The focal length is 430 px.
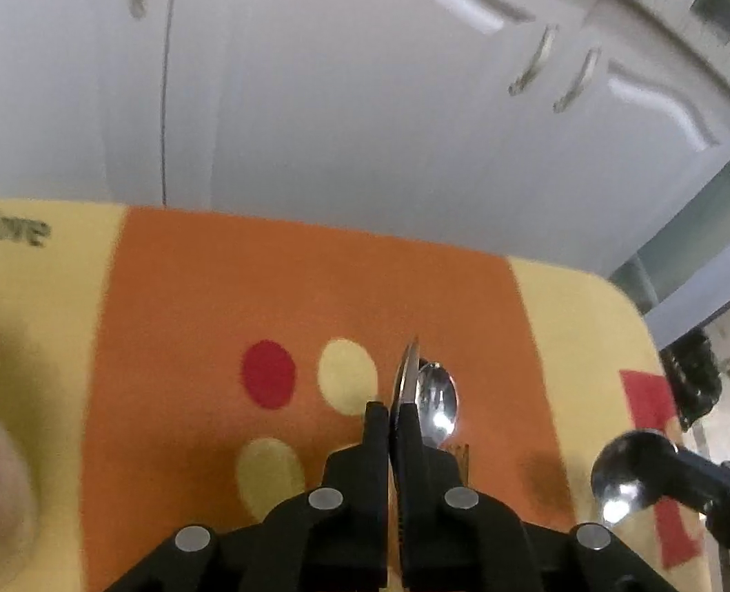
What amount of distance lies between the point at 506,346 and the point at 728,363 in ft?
5.836

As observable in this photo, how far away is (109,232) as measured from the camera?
217 mm

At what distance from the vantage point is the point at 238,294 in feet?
0.727

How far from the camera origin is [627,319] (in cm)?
32.3

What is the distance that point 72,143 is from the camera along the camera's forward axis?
0.460 metres

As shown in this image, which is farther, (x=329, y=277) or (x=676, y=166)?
(x=676, y=166)

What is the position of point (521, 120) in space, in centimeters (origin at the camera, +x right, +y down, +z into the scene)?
(20.6, -23.8, 50.7)

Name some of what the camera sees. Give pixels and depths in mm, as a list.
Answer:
- patterned cloth (228, 307): 216 mm

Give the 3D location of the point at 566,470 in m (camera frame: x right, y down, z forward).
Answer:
(0.121, 0.105, 0.221)

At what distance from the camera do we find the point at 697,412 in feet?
2.296

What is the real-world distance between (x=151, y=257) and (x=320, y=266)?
9.9 centimetres

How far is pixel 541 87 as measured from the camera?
46.1cm

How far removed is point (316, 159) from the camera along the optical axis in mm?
548

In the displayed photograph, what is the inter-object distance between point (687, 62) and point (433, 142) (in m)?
0.400

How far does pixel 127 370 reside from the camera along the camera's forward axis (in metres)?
0.180

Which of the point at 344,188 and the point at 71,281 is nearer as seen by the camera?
the point at 71,281

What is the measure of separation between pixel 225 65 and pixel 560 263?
0.708 m
